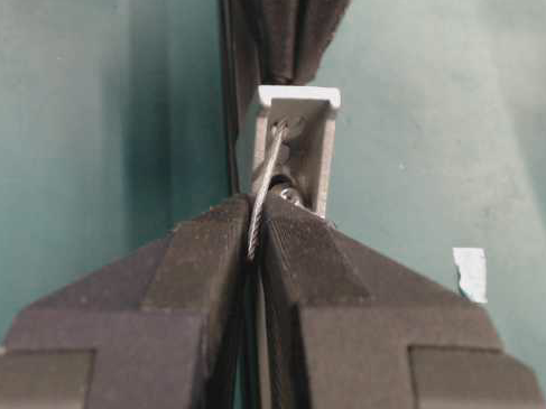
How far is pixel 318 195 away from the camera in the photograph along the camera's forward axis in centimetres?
16.6

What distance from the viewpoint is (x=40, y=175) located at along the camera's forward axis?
20.0 centimetres

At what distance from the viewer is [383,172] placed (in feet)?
0.748

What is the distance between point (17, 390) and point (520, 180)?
0.627 feet

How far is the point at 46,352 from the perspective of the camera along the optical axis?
90 mm

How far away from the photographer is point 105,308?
0.339 feet

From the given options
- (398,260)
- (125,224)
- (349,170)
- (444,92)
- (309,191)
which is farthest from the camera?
(444,92)

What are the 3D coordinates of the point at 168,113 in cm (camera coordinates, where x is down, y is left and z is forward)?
(-2.8, 3.2, 21.8)

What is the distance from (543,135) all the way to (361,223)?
0.079 m

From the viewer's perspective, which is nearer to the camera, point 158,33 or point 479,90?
point 158,33

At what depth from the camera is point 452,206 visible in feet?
0.749

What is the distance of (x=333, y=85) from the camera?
0.780 ft

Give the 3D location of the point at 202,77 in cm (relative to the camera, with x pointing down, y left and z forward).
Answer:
(-4.0, 2.3, 22.7)

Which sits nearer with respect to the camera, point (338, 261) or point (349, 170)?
point (338, 261)

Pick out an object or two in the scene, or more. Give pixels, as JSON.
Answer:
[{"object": "thin silvery wire", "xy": [265, 177]}]

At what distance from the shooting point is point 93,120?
0.211 metres

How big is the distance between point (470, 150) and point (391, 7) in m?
0.061

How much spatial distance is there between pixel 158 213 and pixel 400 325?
122mm
